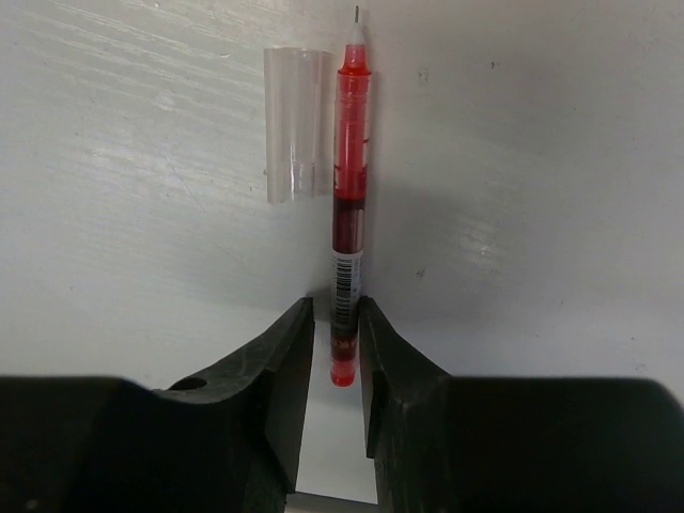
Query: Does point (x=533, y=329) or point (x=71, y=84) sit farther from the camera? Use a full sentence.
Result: Looking at point (x=533, y=329) and point (x=71, y=84), the one further back is point (x=533, y=329).
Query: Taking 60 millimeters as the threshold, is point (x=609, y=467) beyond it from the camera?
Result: no
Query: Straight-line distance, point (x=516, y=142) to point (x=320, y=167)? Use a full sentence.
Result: Between point (x=516, y=142) and point (x=320, y=167), the distance is 58 millimeters.
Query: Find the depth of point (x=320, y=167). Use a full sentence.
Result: From where the picture was taken, point (x=320, y=167) is about 125 millimeters away.
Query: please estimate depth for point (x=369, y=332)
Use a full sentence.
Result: The distance between the camera and point (x=369, y=332) comes out to 114 millimeters.
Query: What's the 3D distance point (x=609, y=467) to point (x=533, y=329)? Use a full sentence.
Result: The straight-line distance between point (x=609, y=467) and point (x=533, y=329) is 134 millimeters.
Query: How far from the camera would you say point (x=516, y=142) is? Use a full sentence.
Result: Measured from the camera, point (x=516, y=142) is 121 millimeters away.
